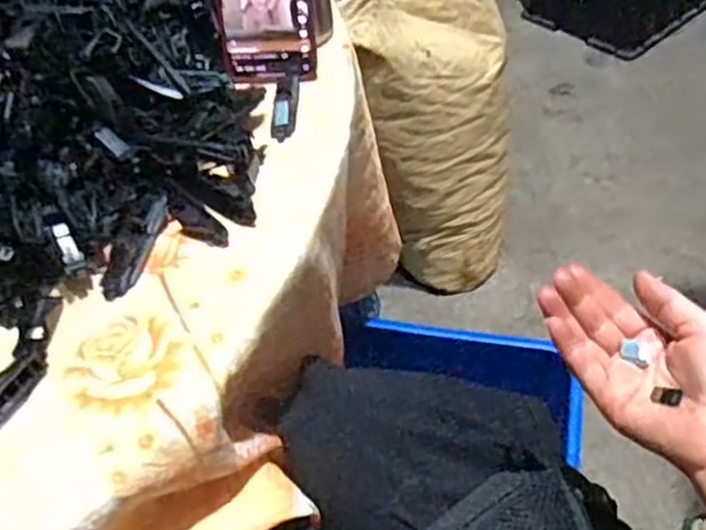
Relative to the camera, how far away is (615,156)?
1650 mm

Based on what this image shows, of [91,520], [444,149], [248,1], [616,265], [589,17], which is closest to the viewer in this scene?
[91,520]

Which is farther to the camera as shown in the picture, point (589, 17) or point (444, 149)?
point (589, 17)

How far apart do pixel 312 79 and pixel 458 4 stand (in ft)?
2.05

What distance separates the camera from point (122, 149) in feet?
1.66

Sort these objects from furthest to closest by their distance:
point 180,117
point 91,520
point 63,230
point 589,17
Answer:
point 589,17 > point 180,117 > point 63,230 > point 91,520

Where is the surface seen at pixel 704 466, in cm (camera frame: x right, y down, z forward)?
(18.2, 10.4, 37.1)

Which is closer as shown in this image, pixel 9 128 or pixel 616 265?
pixel 9 128

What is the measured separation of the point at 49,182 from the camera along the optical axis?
483 millimetres

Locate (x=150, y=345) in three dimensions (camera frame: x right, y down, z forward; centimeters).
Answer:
(-11.5, 4.6, 44.2)

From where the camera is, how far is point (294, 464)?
531 millimetres

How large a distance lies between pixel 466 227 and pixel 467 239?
0.117ft

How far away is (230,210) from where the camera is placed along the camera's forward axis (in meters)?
0.51

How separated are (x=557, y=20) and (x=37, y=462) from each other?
189.0 centimetres

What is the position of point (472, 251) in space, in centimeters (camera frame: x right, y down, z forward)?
(23.3, -2.6, 141.0)

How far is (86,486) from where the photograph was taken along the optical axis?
15.17 inches

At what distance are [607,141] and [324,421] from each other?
135.7 centimetres

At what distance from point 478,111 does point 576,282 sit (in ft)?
2.79

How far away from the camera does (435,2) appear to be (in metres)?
1.15

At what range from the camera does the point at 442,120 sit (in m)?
1.19

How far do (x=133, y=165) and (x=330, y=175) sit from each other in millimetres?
133

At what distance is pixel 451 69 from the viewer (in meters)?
1.15

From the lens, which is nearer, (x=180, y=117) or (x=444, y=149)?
(x=180, y=117)
